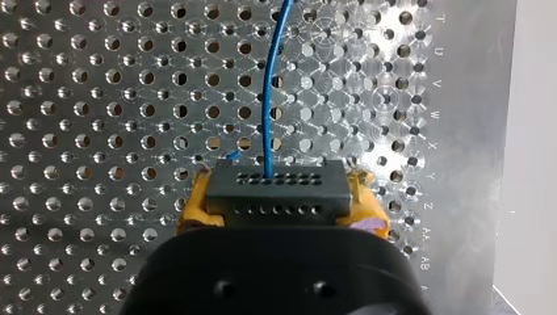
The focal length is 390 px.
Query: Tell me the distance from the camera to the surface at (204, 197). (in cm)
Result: Depth: 11.9 cm.
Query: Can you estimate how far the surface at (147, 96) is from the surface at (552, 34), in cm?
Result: ~27.1 cm
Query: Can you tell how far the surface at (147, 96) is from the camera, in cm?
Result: The depth is 24.8 cm.
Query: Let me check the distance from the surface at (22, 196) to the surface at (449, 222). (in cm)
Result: ~28.1 cm
